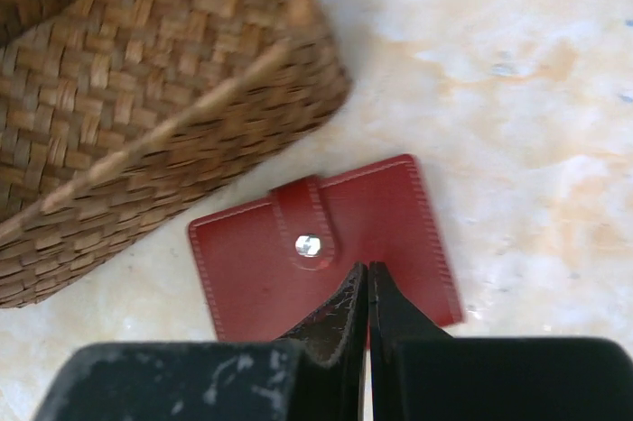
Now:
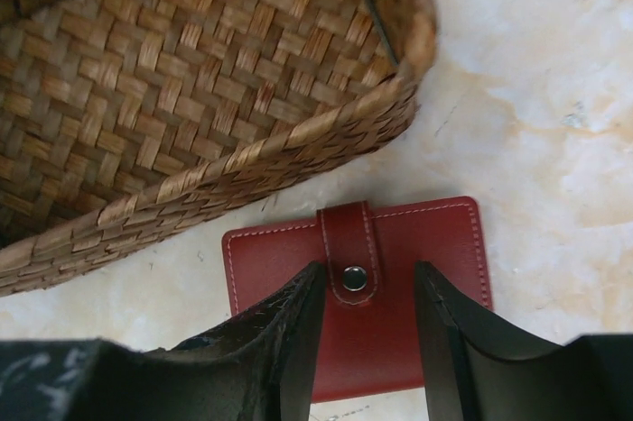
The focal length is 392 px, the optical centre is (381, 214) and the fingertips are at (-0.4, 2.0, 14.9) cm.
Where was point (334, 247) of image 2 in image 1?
[286, 220]
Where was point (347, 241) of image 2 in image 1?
[298, 212]
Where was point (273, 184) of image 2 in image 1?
[219, 169]
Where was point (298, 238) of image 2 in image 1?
[255, 218]
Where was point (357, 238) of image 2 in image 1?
[307, 208]
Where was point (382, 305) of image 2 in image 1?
[341, 266]
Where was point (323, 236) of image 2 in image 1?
[276, 211]
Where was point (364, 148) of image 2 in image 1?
[301, 124]
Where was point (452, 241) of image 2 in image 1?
[397, 198]
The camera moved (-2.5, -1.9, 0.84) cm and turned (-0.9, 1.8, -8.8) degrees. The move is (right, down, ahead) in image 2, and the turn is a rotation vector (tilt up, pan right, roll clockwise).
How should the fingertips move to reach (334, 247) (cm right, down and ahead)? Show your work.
Match in image 1: (286, 220)
Lens distortion: small
Without the rotation = (286, 220) rotated by (0.9, -1.8, 8.8) degrees = (274, 198)
Parallax in x = 274 - 334 = -60 px
Pixels from centre = 274 - 381 = -107 px
Depth = (focal length * move right - pixels from centre * move ahead) / parallax = (392 * (-2.5) - (-107) * 0.84) / (-60) = (-980 - (-89.88)) / (-60) = -890.12 / (-60) = 14.8 cm
Right of the camera = (x - centre x) * depth / focal length = (334 - 381) * 14.8 / 392 = -1.8 cm
Down from the camera = (y - centre y) * depth / focal length = (247 - 214) * 14.8 / 392 = 1.2 cm
Offset = (right, down, depth) - fingertips = (-1.8, 1.2, 14.8) - (-0.4, 2.0, 14.9) = (-1.4, -0.8, -0.1) cm
Is that point where the fingertips would close? maybe
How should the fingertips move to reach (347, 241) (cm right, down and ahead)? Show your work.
Match in image 1: (298, 212)
Lens distortion: small
Without the rotation = (298, 212) rotated by (0.9, -1.8, 8.8) degrees = (287, 192)
Parallax in x = 287 - 347 = -60 px
Pixels from centre = 287 - 381 = -94 px
Depth = (focal length * move right - pixels from centre * move ahead) / parallax = (392 * (-2.5) - (-94) * 0.84) / (-60) = (-980 - (-78.96)) / (-60) = -901.04 / (-60) = 15.0 cm
Right of the camera = (x - centre x) * depth / focal length = (347 - 381) * 15.0 / 392 = -1.3 cm
Down from the camera = (y - centre y) * depth / focal length = (241 - 214) * 15.0 / 392 = 1.0 cm
Offset = (right, down, depth) - fingertips = (-1.3, 1.0, 15.0) - (-0.4, 2.0, 14.9) = (-0.9, -1.0, 0.1) cm
Is that point where the fingertips would close? maybe
